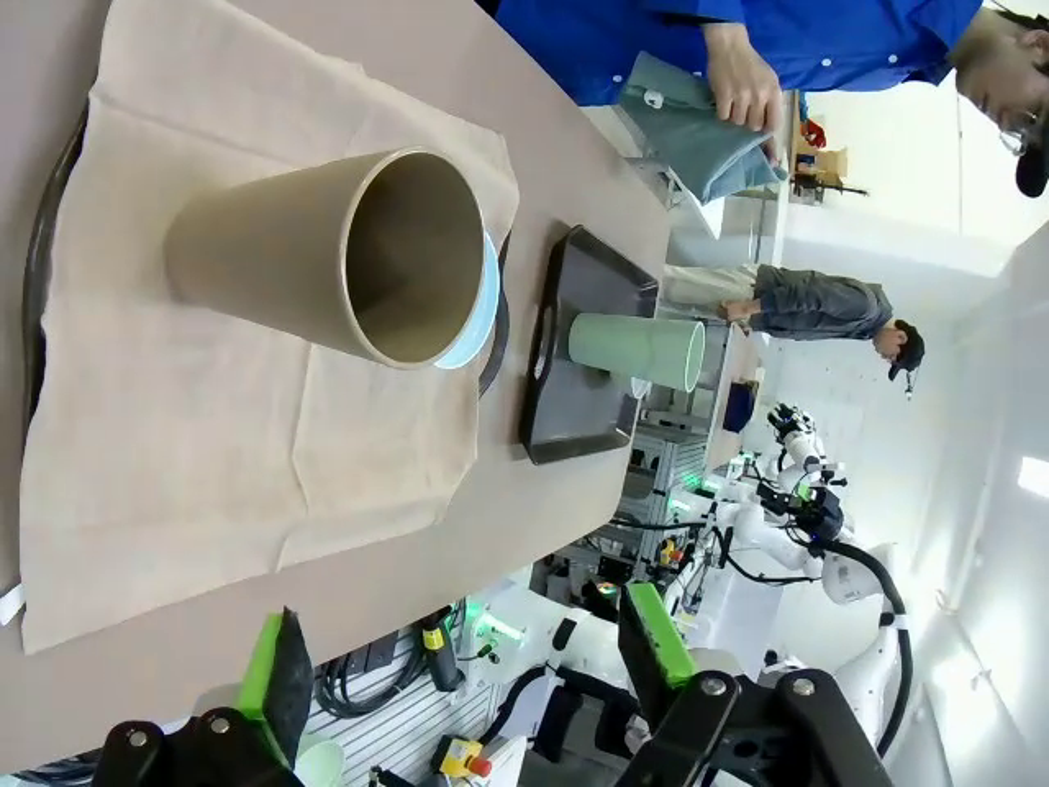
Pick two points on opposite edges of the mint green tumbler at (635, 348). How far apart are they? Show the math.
Physical size: about 7.2 cm
Edges: (631, 375), (640, 317)
Apparent size = sqrt((640 - 631)^2 + (375 - 317)^2) = 59 px
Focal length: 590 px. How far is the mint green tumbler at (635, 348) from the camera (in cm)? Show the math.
Depth = focal length * physical size / apparent size = 590 * 7.2 / 59 = 72.0 cm
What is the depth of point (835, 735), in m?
0.076
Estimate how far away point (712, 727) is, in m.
0.084
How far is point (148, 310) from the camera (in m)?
0.275
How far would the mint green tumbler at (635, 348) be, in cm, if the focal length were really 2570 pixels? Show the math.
Depth = focal length * physical size / apparent size = 2570 * 7.2 / 59 = 313.6 cm
